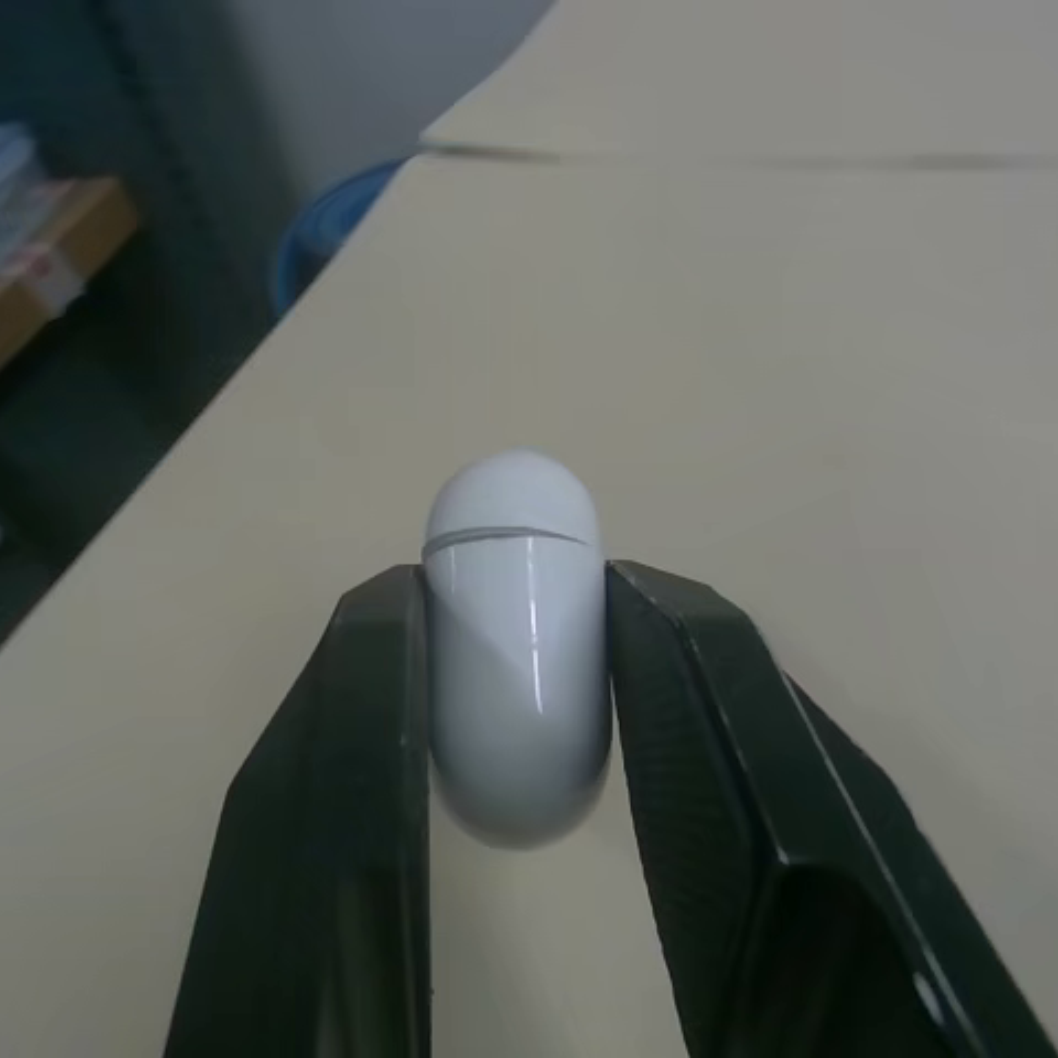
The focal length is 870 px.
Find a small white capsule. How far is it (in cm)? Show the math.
Location: (521, 662)
Edges: (507, 453), (528, 847)
Size in the image = √((528 - 507)² + (847 - 453)²) = 395 px
True size ≈ 4.2 cm
Distance = focal length × true size / size in the image = 870 × 4.2 / 395 = 9.3 cm
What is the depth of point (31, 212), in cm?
81.3
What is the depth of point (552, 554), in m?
0.090
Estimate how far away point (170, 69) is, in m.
0.860
